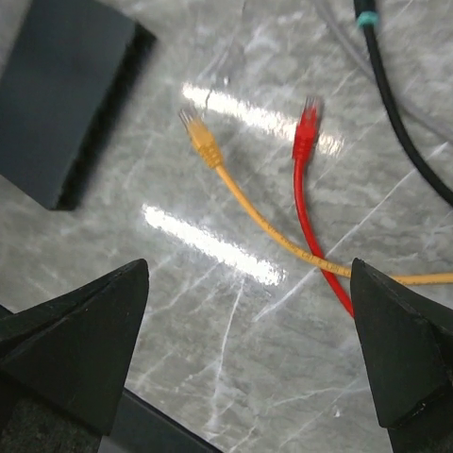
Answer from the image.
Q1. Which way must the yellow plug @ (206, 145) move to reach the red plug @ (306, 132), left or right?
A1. right

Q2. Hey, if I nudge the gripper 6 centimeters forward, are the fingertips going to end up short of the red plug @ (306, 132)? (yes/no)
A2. yes

